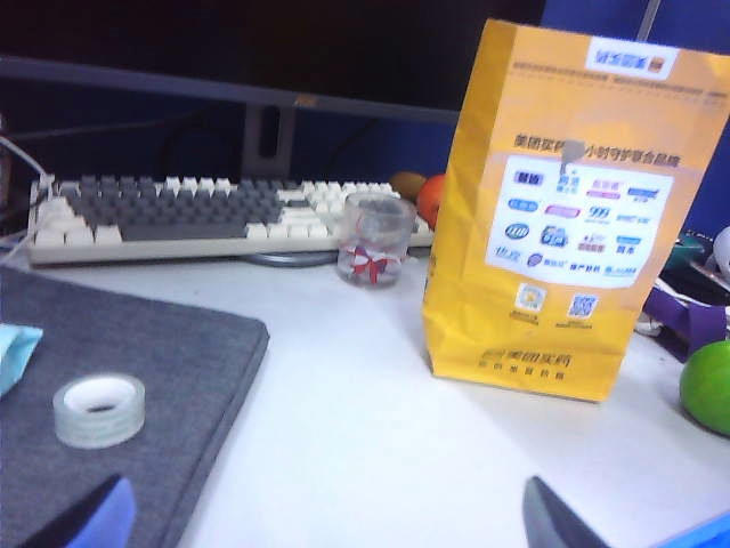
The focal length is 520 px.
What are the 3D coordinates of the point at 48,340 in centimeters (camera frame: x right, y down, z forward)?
(-22.2, 4.4, 35.4)

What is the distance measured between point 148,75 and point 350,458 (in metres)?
0.38

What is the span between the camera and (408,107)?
0.62 metres

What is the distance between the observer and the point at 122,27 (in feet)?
1.48

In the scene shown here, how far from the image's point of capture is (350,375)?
42.0 centimetres

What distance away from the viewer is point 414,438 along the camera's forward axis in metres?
0.36

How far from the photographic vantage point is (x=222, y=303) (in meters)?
0.49

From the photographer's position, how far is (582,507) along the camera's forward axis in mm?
334

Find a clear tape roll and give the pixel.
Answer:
[100, 411]

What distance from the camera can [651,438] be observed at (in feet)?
1.35

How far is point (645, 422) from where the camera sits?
1.409 ft

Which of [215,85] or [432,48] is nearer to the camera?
[215,85]

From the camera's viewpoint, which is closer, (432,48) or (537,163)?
(537,163)

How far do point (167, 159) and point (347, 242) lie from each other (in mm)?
273

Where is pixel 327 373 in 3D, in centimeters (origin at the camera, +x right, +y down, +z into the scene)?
(-3.8, 7.9, 41.5)

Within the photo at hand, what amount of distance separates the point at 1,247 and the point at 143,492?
34.3 centimetres
